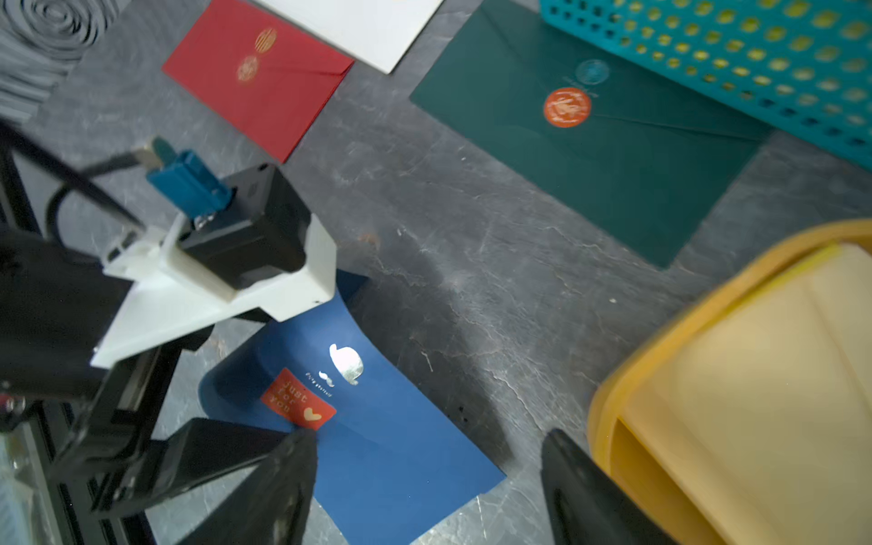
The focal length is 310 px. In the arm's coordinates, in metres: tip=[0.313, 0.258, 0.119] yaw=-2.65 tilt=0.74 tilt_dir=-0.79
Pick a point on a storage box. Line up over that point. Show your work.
Storage box: pixel (613, 391)
Going straight down, the gripper lands at: (470, 396)
Gap right in the picture ≈ 0.067 m
Gap up in the picture ≈ 0.012 m
Picture right, in the arm's axes = (cos(yaw), sin(yaw)) = (cos(-2.65), sin(-2.65)) = (-0.882, -0.472)
Picture up, in the arm's axes = (-sin(yaw), cos(yaw)) = (0.472, -0.882)
Move = gap right · picture right + gap up · picture up = 0.067 · (-0.882, -0.472) + 0.012 · (0.472, -0.882) = (-0.053, -0.042) m
Goal = tip + move = (0.313, 0.258) + (-0.053, -0.042) = (0.260, 0.216) m
Distance to move = √((-0.053)² + (-0.042)²) = 0.068 m
Already lined up (within 0.02 m)? 0.068 ≥ 0.02, so no
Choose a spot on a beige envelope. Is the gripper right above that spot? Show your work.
Beige envelope: pixel (755, 376)
Going straight down, the gripper lands at: (470, 396)
Gap right in the picture ≈ 0.152 m
Gap up in the picture ≈ 0.016 m
Picture right, in the arm's axes = (cos(yaw), sin(yaw)) = (cos(-2.65), sin(-2.65)) = (-0.882, -0.472)
Picture up, in the arm's axes = (-sin(yaw), cos(yaw)) = (0.472, -0.882)
Move = gap right · picture right + gap up · picture up = 0.152 · (-0.882, -0.472) + 0.016 · (0.472, -0.882) = (-0.127, -0.086) m
Goal = tip + move = (0.313, 0.258) + (-0.127, -0.086) = (0.186, 0.172) m
Distance to move = √((-0.127)² + (-0.086)²) = 0.153 m
Lined up (within 0.02 m)? 0.153 ≥ 0.02, so no
